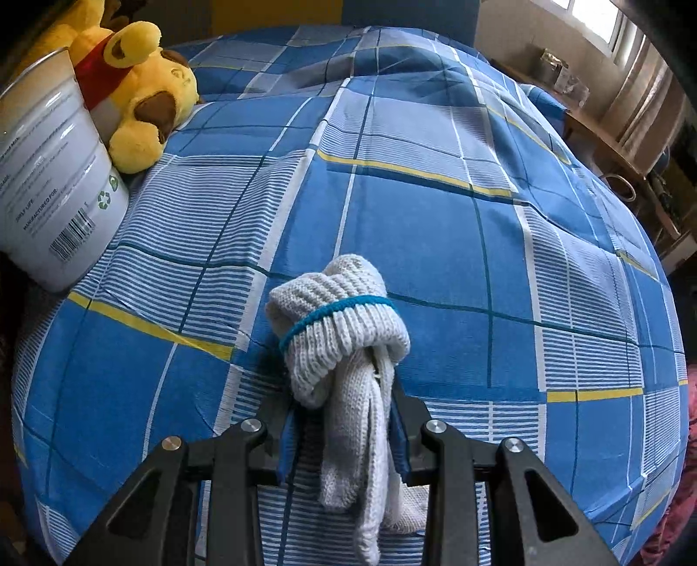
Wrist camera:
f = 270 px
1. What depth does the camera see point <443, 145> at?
The camera is 208 millimeters from point <443, 145>.
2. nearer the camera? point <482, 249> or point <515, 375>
Point <515, 375> is in front.
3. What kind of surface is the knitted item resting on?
It is resting on a wrinkled blue checked cloth with white and yellow stripes.
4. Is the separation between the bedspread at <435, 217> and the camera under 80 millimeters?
nope
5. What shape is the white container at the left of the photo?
Roughly cylindrical, like a tub
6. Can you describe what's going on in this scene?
A black two-fingered gripper is positioned around a bundled, light grey knitted item with a teal stripe, which lies on blue checked fabric. A white printed container and a yellow plush toy are at the left. A window with a curtain beside it is at the upper right.
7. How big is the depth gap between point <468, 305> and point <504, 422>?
Point <468, 305> is 28 millimeters farther back.
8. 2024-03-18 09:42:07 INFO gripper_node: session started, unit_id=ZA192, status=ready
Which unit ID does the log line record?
ZA192
